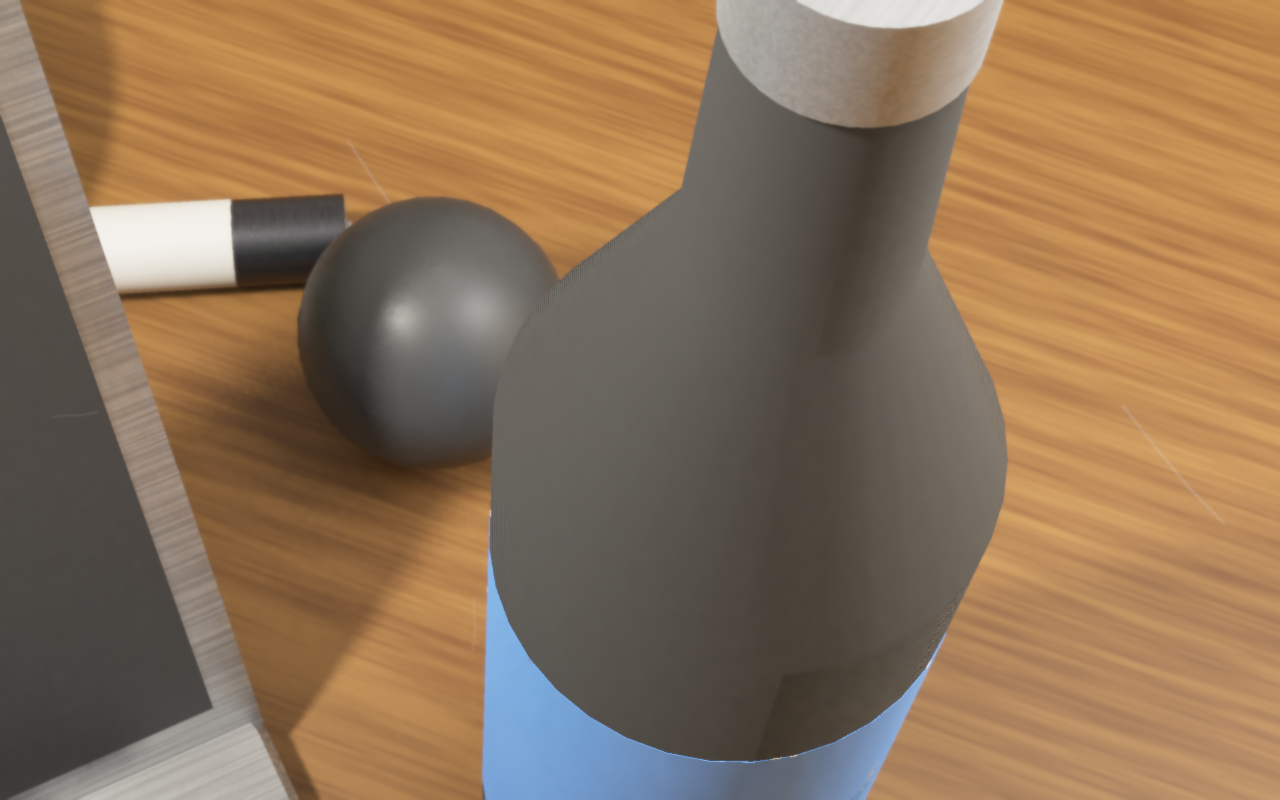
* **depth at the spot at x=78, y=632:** 451 mm.
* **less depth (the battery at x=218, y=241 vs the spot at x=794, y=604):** The spot at x=794, y=604.
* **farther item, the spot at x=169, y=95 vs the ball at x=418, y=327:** The spot at x=169, y=95.
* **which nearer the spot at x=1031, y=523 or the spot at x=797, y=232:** The spot at x=797, y=232.
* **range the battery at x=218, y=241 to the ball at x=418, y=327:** 77 mm.
